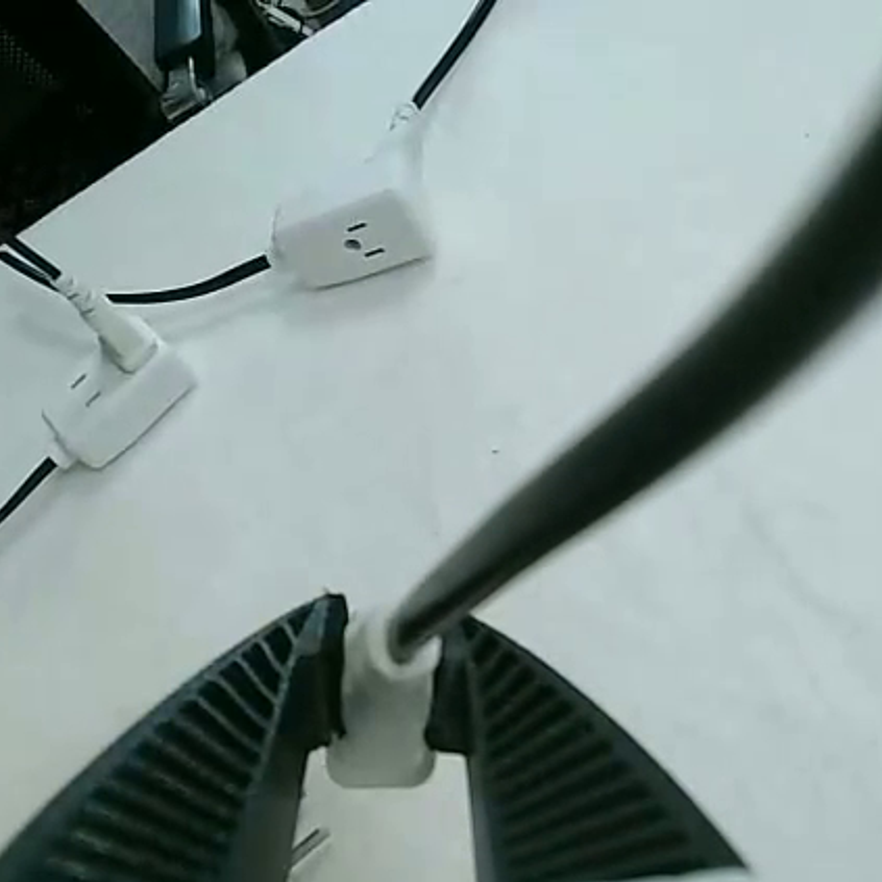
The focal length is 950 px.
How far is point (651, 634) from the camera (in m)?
0.225
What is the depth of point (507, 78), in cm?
31.2
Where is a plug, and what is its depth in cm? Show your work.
Location: (378, 735)
Edge pixels: (342, 696), (430, 709)
Size in pixels = √((430 − 342)² + (709 − 696)²) = 89 px
Actual size ≈ 1.2 cm
Depth = focal length × actual size / size in pixels = 950 × 1.2 / 89 = 12.8 cm
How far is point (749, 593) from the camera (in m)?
0.220
